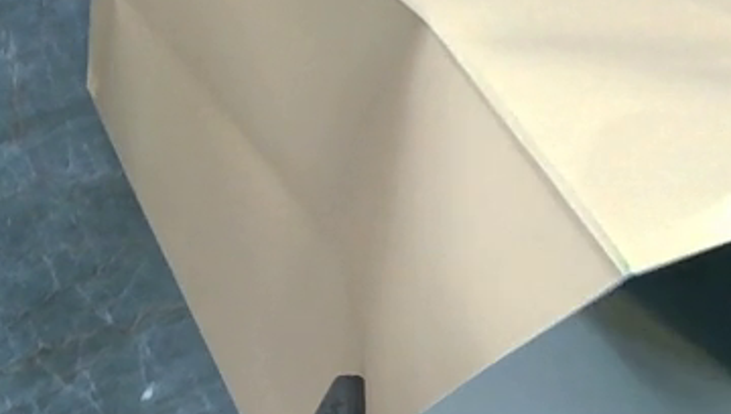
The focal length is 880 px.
The z-distance from the camera to the point at (x=338, y=86) is 150 mm.
From where the picture was taken, the point at (x=3, y=315) is about 315 mm away.
The point at (x=514, y=216) is at a depth of 108 mm.
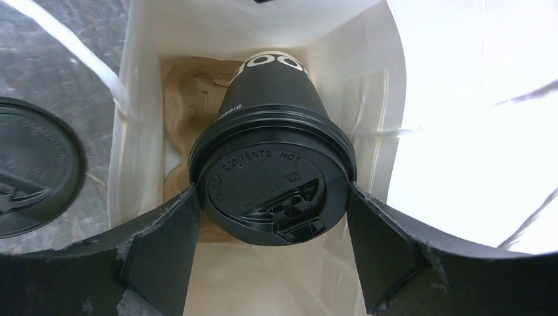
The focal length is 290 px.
The z-distance from the camera to the point at (x=91, y=69) is 298 mm.
From where the picture was taken, the point at (x=76, y=247) is about 72 mm away.
The point at (x=26, y=22) is at a depth of 261 mm.
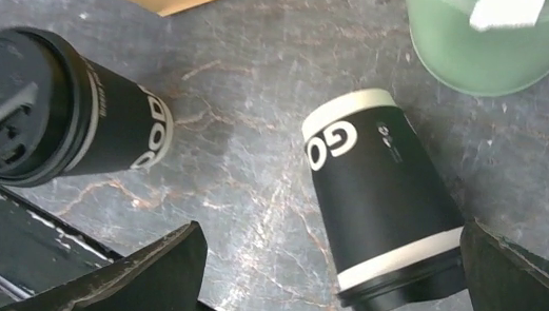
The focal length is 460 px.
The z-distance from the camera to the point at (x=413, y=283) is 207 mm.
From where the picture was taken, the point at (x=390, y=263) is about 213 mm away.
The point at (x=148, y=293) is at a depth of 108 mm.
